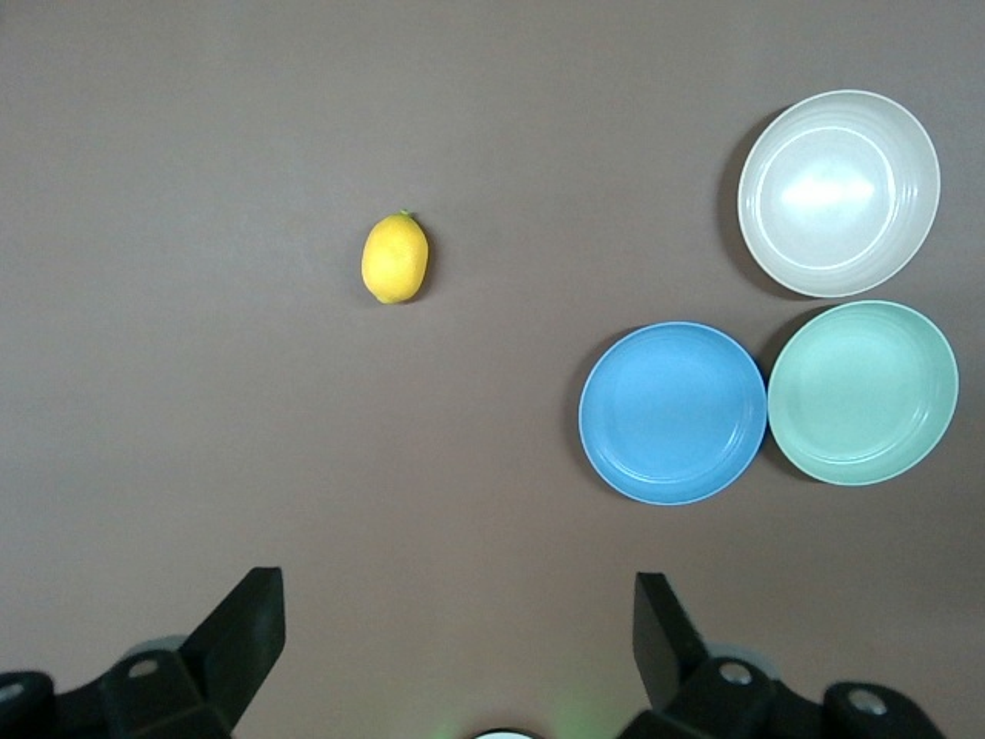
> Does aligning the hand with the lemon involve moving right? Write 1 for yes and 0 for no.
0
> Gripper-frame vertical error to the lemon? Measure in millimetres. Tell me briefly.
Approximately 141 mm up.
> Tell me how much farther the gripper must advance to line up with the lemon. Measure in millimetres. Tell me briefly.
Around 415 mm forward.
